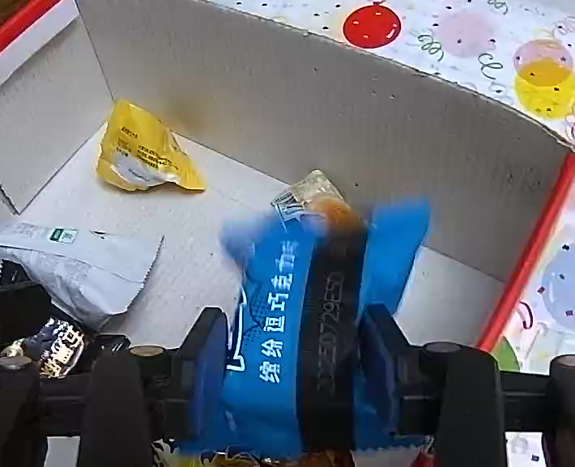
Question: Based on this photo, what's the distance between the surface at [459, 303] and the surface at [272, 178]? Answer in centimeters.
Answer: 12.3 cm.

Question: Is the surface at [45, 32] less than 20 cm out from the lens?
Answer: No.

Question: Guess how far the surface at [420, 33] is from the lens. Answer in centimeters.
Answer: 39.1 cm.

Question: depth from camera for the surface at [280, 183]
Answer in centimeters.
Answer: 33.4 cm.

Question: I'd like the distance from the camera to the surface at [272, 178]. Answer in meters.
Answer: 0.336 m.

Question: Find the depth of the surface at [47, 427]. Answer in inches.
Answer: 3.4 in.

